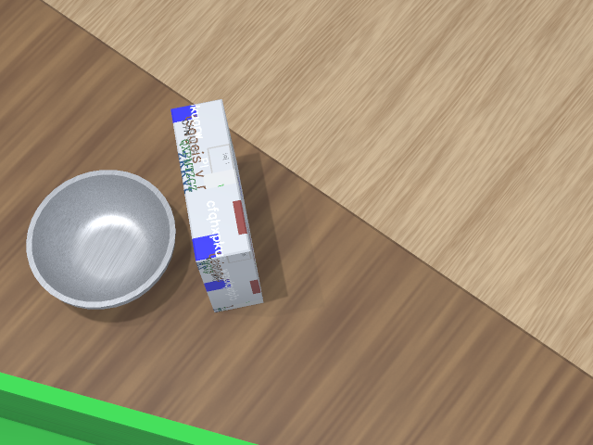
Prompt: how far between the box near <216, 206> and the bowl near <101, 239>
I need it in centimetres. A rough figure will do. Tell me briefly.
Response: Just about 10 centimeters.

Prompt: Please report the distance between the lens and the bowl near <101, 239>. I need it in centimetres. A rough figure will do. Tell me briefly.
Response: About 63 centimeters from the camera.

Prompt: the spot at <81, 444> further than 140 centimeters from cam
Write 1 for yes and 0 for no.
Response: 0

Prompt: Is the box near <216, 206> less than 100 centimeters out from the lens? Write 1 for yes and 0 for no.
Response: 1

